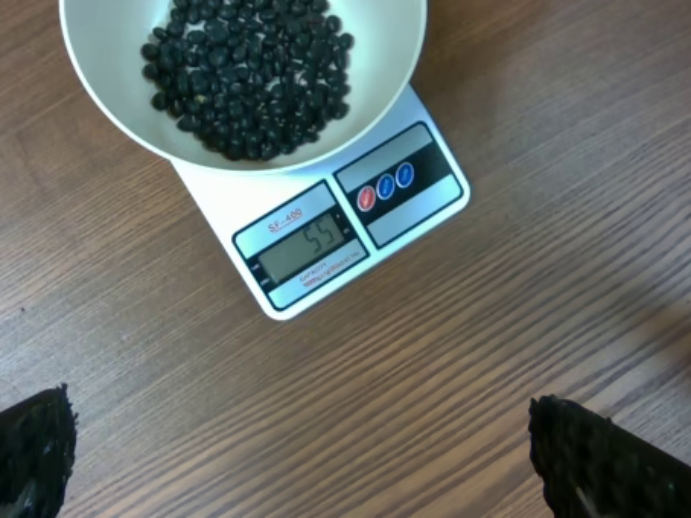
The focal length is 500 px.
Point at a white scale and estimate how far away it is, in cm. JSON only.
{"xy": [311, 223], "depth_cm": 30.4}
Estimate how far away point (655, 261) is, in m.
0.34
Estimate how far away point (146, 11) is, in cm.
27.8
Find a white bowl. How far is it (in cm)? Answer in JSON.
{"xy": [116, 0], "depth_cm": 25.4}
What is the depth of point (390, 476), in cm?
31.8
